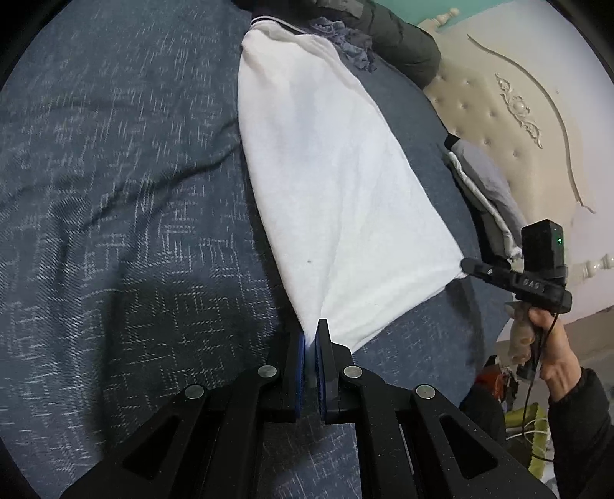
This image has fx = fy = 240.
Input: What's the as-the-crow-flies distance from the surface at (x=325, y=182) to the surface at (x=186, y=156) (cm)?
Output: ~10.5 cm
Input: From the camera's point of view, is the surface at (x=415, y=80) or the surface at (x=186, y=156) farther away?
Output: The surface at (x=415, y=80)
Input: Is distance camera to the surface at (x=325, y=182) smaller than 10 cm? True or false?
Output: False
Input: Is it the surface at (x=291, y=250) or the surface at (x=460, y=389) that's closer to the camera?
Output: The surface at (x=291, y=250)
